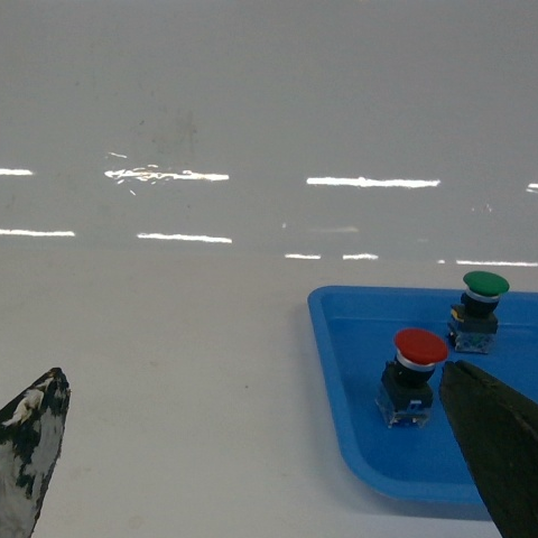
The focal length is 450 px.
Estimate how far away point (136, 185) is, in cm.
66.1
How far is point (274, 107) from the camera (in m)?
0.636
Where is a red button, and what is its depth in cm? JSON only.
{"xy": [419, 346], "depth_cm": 33.2}
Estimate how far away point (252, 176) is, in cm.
65.0
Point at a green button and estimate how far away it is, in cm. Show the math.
Position in the image: (490, 285)
Endpoints: (466, 284), (508, 284)
Size in the image = 508 - 466 = 42 px
True size: about 3.8 cm
Depth = focal length * true size / size in the image = 450 * 3.8 / 42 = 40.7 cm
